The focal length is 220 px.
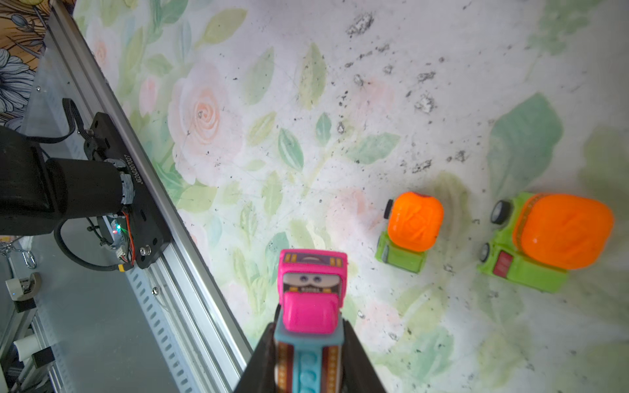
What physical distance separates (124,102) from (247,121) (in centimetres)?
20.3

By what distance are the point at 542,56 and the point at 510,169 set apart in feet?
0.182

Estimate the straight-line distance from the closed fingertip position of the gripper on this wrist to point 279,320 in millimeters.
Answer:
24

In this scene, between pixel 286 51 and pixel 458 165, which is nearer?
pixel 458 165

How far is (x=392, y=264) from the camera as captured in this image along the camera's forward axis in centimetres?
13.0

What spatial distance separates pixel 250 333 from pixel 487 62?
27.1 cm

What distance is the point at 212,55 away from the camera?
0.213 m

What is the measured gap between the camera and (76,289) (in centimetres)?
38.9

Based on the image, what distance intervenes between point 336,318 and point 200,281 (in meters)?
0.221

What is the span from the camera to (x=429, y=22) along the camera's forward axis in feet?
0.447

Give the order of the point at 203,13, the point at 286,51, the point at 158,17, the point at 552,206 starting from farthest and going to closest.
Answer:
the point at 158,17 → the point at 203,13 → the point at 286,51 → the point at 552,206

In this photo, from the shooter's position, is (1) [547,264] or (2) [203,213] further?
(2) [203,213]

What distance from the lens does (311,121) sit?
175mm

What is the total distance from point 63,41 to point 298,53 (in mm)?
418

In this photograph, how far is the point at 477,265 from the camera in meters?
0.136

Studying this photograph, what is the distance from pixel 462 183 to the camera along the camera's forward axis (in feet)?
0.446

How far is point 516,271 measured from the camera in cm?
10.5

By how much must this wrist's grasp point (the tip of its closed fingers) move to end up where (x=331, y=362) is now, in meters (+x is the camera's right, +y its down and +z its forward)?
(0.008, -0.005, -0.025)

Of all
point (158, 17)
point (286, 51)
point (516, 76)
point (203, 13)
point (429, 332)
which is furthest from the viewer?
point (158, 17)

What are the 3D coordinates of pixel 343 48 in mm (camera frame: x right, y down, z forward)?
(25, -108, 160)

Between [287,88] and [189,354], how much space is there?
298 millimetres

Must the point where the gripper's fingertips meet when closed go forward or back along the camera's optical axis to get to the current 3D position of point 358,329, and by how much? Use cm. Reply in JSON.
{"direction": "forward", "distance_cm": 7.8}

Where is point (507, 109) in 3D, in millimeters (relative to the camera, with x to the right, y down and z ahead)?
(112, -52, 124)

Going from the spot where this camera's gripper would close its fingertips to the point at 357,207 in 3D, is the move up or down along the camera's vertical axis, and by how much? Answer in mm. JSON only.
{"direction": "up", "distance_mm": 50}

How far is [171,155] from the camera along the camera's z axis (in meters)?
0.251

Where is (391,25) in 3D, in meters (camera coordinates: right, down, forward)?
(0.055, -0.113, 0.145)

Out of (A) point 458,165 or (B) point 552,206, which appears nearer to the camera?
(B) point 552,206
